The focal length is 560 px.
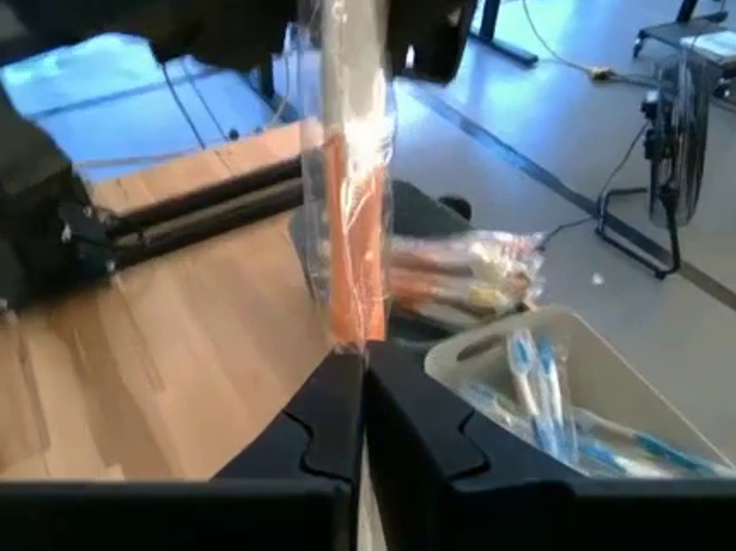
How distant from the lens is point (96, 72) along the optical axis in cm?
284.8

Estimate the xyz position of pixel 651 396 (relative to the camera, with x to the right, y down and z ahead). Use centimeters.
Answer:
(20.5, 8.8, 42.3)

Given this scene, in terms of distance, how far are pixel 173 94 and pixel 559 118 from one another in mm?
1831

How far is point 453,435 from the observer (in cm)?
6.8

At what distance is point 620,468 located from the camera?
0.378 metres

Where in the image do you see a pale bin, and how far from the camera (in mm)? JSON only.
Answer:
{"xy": [578, 400], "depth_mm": 447}

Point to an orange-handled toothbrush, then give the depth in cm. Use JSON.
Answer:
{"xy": [350, 251], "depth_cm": 11.4}

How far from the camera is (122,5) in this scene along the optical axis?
0.131m

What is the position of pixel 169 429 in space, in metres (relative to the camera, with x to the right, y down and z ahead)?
(-0.165, 0.128, 0.447)

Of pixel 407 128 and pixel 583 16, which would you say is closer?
pixel 407 128

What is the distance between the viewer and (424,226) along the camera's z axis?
1.848ft

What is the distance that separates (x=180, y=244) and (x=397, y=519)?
22.60 inches

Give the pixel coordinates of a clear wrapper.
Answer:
(342,113)

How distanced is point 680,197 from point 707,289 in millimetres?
371

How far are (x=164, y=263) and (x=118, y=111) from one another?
7.639 ft

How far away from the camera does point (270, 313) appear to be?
54.5 cm

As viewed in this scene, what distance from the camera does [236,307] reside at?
1.798 ft

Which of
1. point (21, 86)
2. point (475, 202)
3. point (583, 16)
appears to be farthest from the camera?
point (583, 16)

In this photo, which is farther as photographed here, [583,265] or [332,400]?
[583,265]

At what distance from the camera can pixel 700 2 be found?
3369mm
